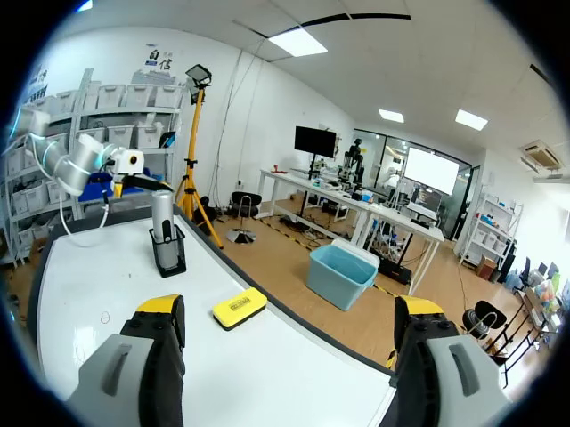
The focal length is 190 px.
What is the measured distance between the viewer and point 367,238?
2570mm

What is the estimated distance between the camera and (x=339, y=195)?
1915mm

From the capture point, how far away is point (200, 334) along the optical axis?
0.854ft

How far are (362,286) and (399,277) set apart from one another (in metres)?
0.988

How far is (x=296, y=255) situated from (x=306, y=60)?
9.711 feet

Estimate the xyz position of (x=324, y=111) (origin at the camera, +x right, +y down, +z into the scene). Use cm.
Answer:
(84.3, -256.4, 396.6)

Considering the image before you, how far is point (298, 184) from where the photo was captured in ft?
7.121

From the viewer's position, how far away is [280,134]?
3272 mm

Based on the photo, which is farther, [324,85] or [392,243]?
[324,85]

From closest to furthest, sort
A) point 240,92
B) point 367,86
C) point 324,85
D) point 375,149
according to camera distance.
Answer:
1. point 240,92
2. point 367,86
3. point 324,85
4. point 375,149

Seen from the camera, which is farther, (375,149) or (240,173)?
(375,149)

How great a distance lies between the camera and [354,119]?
16.730 feet

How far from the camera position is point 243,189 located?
3.097 meters

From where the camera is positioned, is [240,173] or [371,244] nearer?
[371,244]

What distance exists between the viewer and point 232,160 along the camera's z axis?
271.1cm

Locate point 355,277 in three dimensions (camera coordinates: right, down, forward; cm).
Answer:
(59.7, 54.5, 156.4)

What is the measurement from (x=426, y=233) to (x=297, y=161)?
309.5 cm

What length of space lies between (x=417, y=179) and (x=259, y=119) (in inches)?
98.27

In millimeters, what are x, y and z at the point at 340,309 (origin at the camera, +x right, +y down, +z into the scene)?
(419, 752, 1376)

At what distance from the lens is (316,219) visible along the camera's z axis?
333.2 centimetres

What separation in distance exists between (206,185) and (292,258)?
163.5 centimetres

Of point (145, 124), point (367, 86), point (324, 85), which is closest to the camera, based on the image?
point (145, 124)

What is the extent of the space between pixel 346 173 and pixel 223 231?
223.8cm
